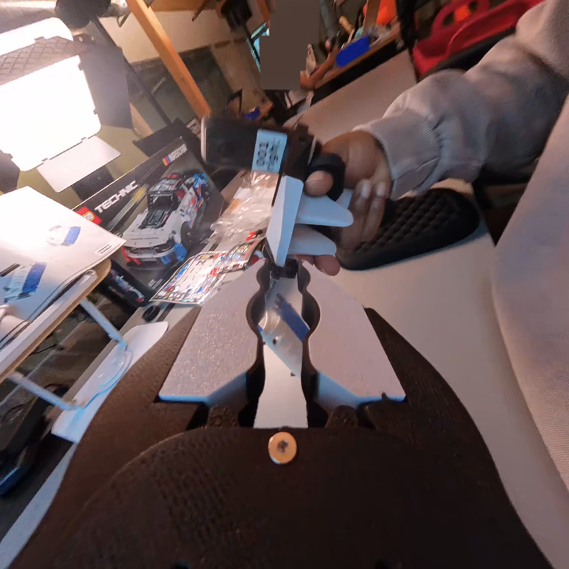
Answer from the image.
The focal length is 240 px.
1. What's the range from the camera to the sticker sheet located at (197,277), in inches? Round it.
22 in.
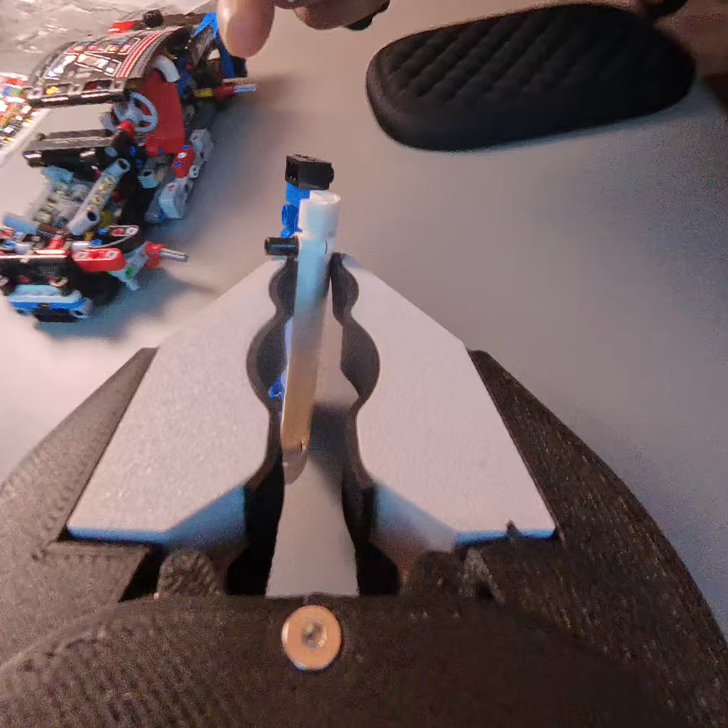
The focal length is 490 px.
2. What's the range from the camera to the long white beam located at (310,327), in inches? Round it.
5 in.
